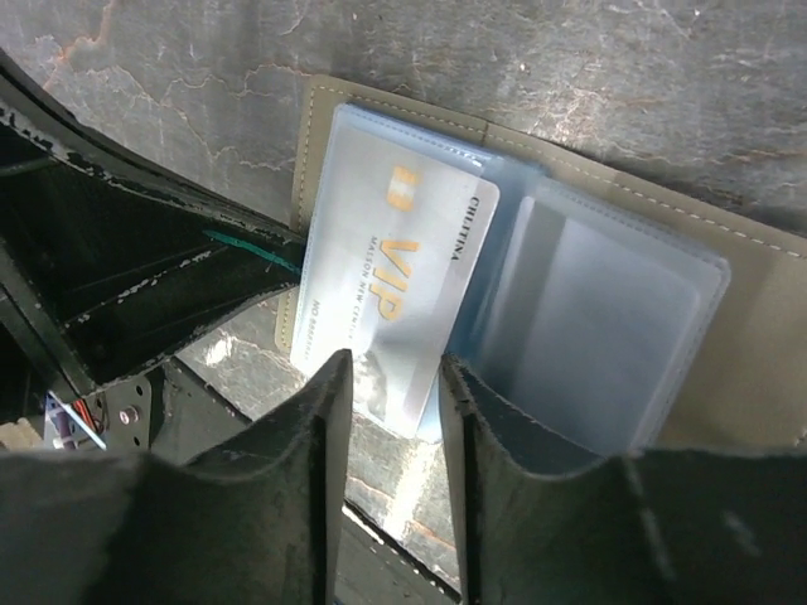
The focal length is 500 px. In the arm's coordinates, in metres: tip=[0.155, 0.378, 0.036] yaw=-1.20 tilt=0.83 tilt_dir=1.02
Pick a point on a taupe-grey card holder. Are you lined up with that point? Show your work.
Taupe-grey card holder: at (744, 393)
Spot straight below the gripper: (398, 360)
Gap right in the image ~ 0.089 m
Gap up in the image ~ 0.003 m
Image right, in the arm's axes = (cos(yaw), sin(yaw)) = (cos(-1.20), sin(-1.20)) = (0.362, -0.932)
Image up, in the arm's axes = (-sin(yaw), cos(yaw)) = (0.932, 0.362)
Move = gap right * image right + gap up * image up = 0.089 * (0.362, -0.932) + 0.003 * (0.932, 0.362) = (0.035, -0.082) m
New position = tip + move = (0.155, 0.378) + (0.035, -0.082) = (0.190, 0.296) m
Distance to move = sqrt(0.035**2 + (-0.082)**2) = 0.089 m
Lined up (within 0.02 m)? 0.089 >= 0.02, so no
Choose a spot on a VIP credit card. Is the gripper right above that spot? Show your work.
VIP credit card: at (401, 219)
Spot straight below the gripper: (398, 360)
Gap right in the image ~ 0.003 m
Gap up in the image ~ 0.043 m
Image right, in the arm's axes = (cos(yaw), sin(yaw)) = (cos(-1.20), sin(-1.20)) = (0.362, -0.932)
Image up, in the arm's axes = (-sin(yaw), cos(yaw)) = (0.932, 0.362)
Move = gap right * image right + gap up * image up = 0.003 * (0.362, -0.932) + 0.043 * (0.932, 0.362) = (0.041, 0.013) m
New position = tip + move = (0.155, 0.378) + (0.041, 0.013) = (0.196, 0.391) m
Distance to move = sqrt(0.041**2 + 0.013**2) = 0.043 m
Lined up (within 0.02 m)? 0.043 >= 0.02, so no
